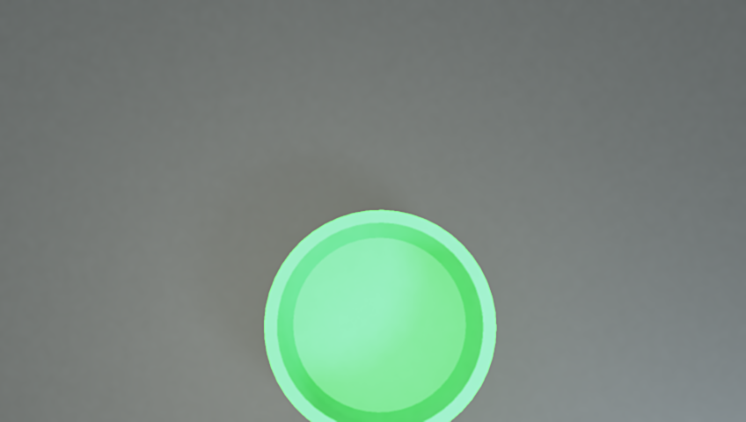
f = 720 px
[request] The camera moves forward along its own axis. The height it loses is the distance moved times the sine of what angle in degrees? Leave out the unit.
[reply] 82
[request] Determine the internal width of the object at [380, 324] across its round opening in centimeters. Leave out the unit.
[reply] 7.3
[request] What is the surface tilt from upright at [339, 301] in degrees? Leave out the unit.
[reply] 90
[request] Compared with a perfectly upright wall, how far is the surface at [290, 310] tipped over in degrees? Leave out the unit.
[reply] 10
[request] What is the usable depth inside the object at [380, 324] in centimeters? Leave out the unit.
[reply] 2.7
